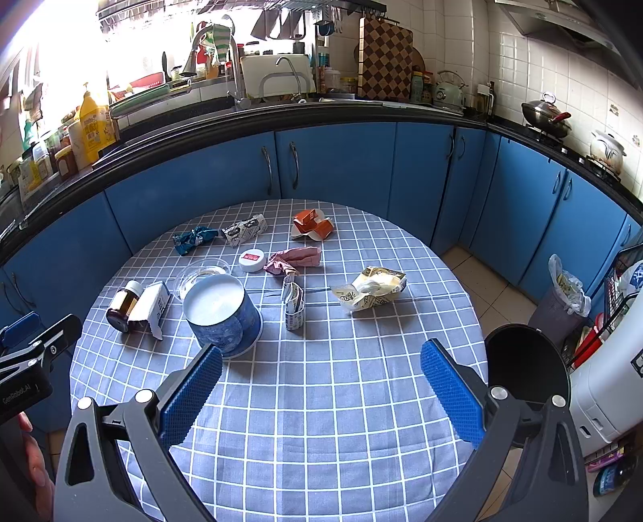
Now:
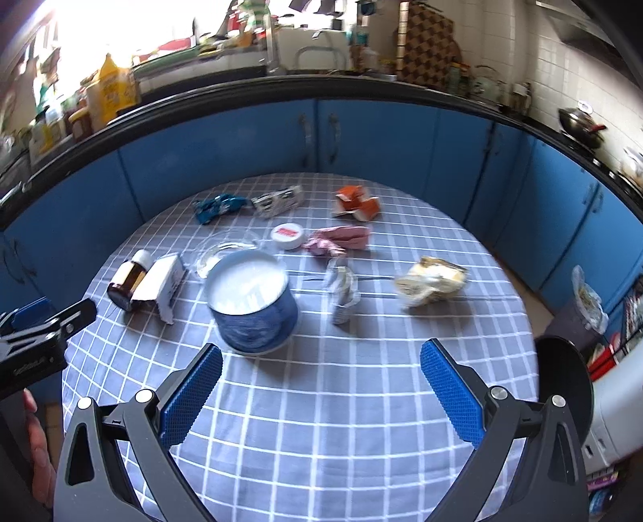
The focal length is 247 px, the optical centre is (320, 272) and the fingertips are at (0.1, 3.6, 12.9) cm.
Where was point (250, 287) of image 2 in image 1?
[219, 304]
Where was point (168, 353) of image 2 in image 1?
[159, 363]
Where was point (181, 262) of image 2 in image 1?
[166, 288]
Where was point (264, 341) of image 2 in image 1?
[232, 346]
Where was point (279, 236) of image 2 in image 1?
[245, 261]
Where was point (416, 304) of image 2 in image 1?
[358, 309]
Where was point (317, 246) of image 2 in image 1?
[274, 267]
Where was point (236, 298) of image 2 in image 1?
[208, 313]
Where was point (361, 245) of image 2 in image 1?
[314, 262]
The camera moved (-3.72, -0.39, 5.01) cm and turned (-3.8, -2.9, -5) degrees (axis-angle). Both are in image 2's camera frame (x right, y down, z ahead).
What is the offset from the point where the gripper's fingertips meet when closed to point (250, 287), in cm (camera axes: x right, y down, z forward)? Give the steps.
Same point in image 1: (219, 304)
Lens distortion: too large to triangulate
Depth ≈ 19.1 cm
Right of the camera ≈ -5.6 cm
Down from the camera ≈ 1.2 cm
From the fingertips = (right, down, depth) − fingertips = (-5.6, 1.2, 19.1) − (0.1, 3.6, 12.9) = (-5.7, -2.4, 6.2) cm
If I closed now, would that point be between the fingertips? no
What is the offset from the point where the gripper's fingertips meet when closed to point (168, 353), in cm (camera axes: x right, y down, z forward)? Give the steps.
Same point in image 1: (159, 363)
Lens distortion: too large to triangulate
Depth ≈ 19.2 cm
Right of the camera ≈ -14.4 cm
Down from the camera ≈ 7.6 cm
From the fingertips = (right, down, depth) − fingertips = (-14.4, 7.6, 19.2) − (0.1, 3.6, 12.9) = (-14.5, 4.0, 6.3) cm
If I closed now, would that point be between the fingertips? no
